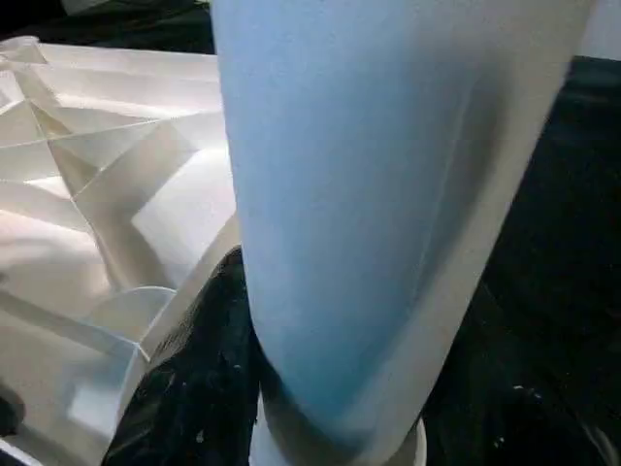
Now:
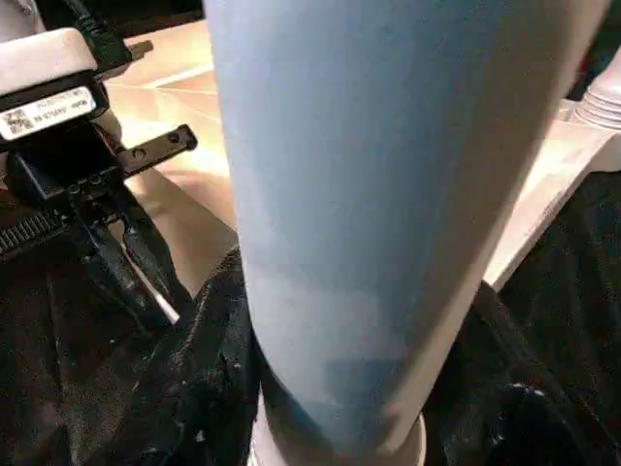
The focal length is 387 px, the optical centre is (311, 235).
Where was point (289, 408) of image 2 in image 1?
on the gripper
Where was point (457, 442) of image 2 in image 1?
on the gripper
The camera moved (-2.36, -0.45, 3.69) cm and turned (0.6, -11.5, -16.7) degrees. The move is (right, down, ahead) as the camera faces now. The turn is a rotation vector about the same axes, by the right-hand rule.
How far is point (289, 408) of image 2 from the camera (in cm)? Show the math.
Match in image 1: it moves with the camera, so can't triangulate
Estimated depth: about 7.7 cm
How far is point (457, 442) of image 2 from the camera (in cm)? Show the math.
Match in image 1: it moves with the camera, so can't triangulate
Estimated depth: about 7.4 cm
